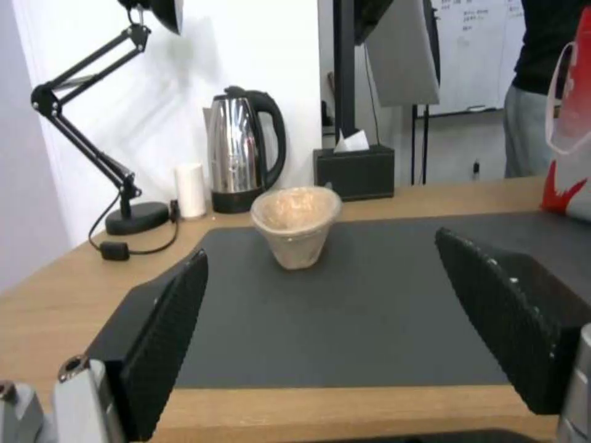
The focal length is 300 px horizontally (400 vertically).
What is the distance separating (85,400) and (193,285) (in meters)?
0.05

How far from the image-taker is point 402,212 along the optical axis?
0.67 meters

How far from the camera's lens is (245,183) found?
0.75 metres

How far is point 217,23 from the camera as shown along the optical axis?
0.80 metres

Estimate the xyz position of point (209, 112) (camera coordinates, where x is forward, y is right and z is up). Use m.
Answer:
(0.746, -0.214, 0.210)

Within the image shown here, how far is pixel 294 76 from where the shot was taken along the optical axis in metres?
0.82

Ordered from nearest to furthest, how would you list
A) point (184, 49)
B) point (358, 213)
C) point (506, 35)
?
point (358, 213)
point (184, 49)
point (506, 35)

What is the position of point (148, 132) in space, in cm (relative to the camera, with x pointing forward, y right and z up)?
(88.0, -43.1, 20.4)

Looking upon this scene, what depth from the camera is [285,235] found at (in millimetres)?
404

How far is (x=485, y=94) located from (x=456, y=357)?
9.464ft

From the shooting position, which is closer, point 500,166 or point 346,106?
point 346,106

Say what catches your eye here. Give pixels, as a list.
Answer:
- tan pulp bowl (297, 224)

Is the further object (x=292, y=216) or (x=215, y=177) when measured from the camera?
(x=215, y=177)

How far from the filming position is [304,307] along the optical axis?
0.37 m

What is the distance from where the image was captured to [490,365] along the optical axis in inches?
10.61

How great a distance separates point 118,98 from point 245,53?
0.38m

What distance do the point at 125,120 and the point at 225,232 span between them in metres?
0.49

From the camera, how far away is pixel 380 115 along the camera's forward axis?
2777mm
